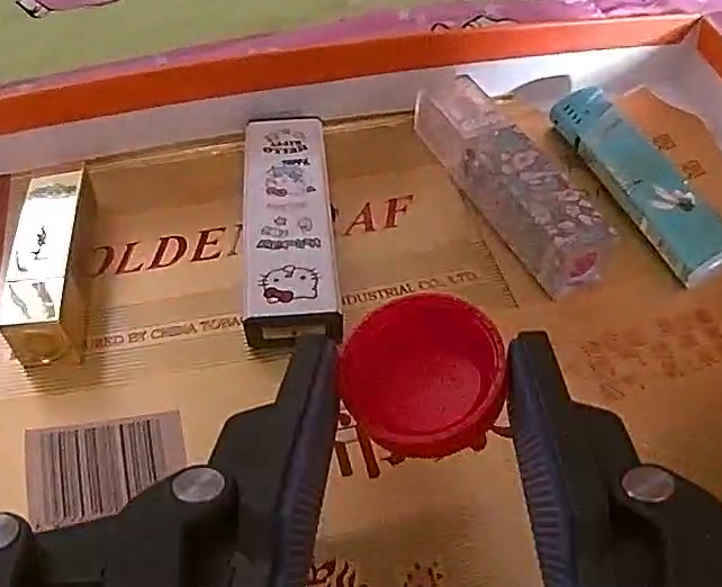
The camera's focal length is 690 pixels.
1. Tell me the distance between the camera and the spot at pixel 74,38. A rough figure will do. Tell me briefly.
Maybe 26 centimetres.
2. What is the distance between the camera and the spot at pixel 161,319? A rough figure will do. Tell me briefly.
I'd say 18 centimetres.
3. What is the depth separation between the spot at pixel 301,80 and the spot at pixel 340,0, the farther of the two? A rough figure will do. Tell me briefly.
Around 6 centimetres, I think.
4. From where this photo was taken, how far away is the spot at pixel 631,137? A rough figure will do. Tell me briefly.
About 21 centimetres.
